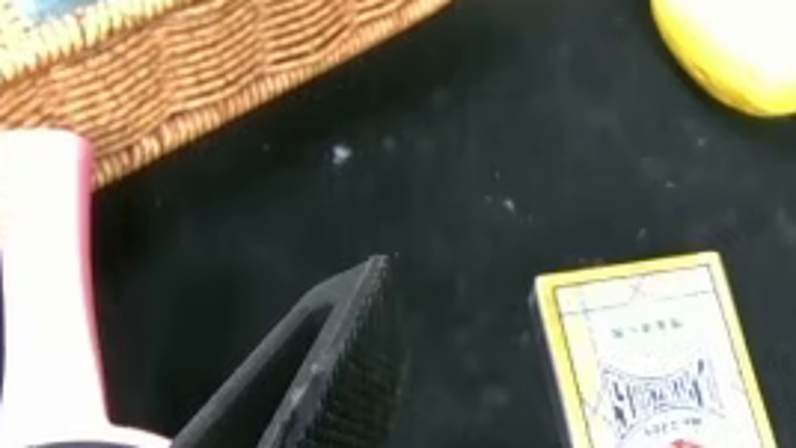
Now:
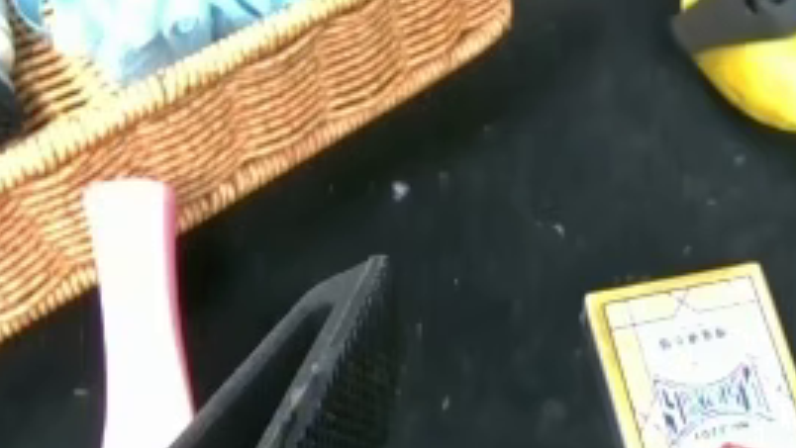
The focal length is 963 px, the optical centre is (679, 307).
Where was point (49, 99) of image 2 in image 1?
out of view
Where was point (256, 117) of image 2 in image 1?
[187, 66]
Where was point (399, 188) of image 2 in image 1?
[340, 152]
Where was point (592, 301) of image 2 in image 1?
[543, 283]
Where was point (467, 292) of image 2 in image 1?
[410, 267]
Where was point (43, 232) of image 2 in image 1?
out of view
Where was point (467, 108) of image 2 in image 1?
[417, 70]
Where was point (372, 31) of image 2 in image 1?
out of view
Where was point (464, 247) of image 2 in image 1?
[408, 219]
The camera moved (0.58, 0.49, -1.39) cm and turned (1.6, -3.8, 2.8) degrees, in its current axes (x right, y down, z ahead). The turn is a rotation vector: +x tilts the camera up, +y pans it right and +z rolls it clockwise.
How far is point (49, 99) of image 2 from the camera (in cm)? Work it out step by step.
In image 1: out of view, so can't triangulate
Estimated depth ≈ 32.0 cm
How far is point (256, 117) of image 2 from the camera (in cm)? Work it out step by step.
In image 1: (187, 66)
Lens distortion: small
With the camera's turn undone = (187, 66) rotated by (-1.6, 3.8, -2.8) degrees = (258, 123)
Disparity in y = 123 - 117 = 6 px, too small to triangulate
Estimated depth ≈ 30.1 cm
